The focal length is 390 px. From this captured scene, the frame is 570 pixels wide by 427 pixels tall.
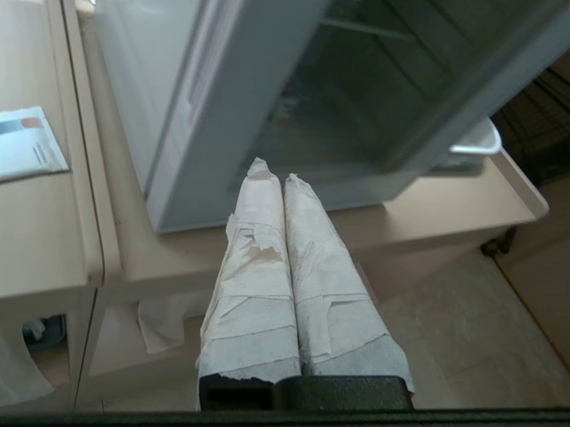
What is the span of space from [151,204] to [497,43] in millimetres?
401

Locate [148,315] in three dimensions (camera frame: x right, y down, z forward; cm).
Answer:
(-29.5, 22.0, 81.2)

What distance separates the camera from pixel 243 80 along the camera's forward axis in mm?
282

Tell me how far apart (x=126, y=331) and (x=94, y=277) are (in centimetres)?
51.8

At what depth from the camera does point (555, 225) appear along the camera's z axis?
2.171m

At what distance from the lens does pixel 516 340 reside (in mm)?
2146

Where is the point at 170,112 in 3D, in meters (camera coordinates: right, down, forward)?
(-0.103, -0.091, 0.339)

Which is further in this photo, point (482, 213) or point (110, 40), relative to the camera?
point (482, 213)

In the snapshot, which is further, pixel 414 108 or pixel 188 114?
pixel 414 108

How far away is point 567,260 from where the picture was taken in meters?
2.155

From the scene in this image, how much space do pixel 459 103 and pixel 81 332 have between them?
55.7 cm

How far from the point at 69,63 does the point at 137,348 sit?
23.01 inches

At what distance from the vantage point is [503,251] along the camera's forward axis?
235.4 centimetres

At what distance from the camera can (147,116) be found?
0.400 meters

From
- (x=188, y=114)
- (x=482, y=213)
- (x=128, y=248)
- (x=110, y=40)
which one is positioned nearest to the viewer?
(x=188, y=114)

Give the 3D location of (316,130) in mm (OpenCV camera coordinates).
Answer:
(41, -113, 535)

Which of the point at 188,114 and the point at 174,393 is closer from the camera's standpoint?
the point at 188,114

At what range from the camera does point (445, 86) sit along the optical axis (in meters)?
0.470

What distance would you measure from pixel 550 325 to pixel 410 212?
84.09 inches

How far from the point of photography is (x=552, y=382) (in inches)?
83.67

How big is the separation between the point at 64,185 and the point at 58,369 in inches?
19.52

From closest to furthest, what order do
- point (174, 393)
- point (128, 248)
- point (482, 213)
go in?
point (128, 248), point (482, 213), point (174, 393)

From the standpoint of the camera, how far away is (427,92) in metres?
0.489
